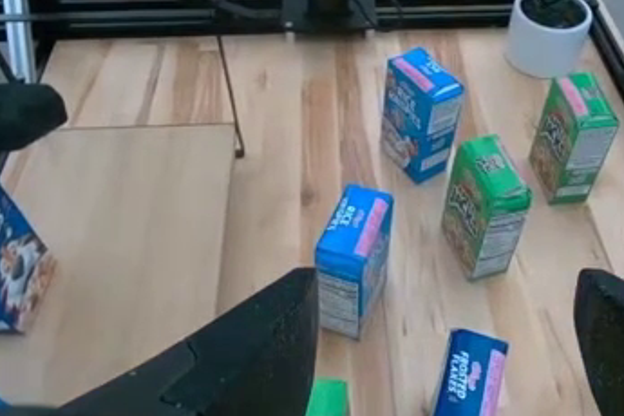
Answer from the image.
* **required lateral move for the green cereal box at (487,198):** Right.
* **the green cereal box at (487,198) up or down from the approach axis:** Down.
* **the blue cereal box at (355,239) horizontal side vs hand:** Left.
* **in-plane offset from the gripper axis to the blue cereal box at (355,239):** Left 4.2 cm, down 13.2 cm.
